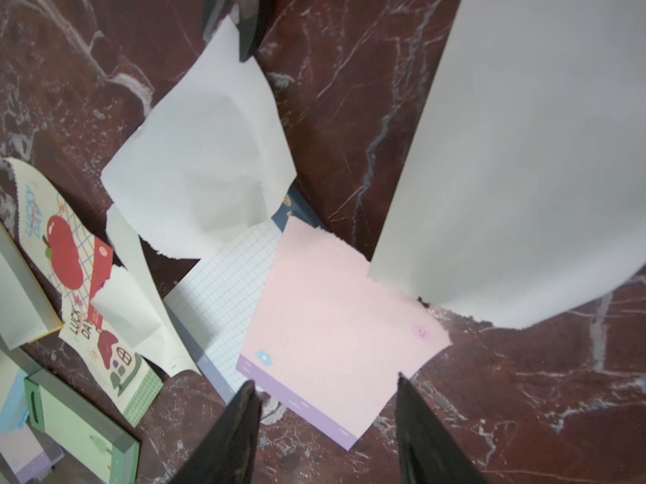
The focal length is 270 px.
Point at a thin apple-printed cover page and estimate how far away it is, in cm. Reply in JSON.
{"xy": [71, 256], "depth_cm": 22.1}
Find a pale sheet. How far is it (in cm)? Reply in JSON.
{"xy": [198, 177], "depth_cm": 14.7}
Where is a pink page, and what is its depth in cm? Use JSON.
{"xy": [337, 331], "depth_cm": 15.2}
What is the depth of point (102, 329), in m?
0.257
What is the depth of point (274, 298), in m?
0.158
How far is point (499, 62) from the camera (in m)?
0.106
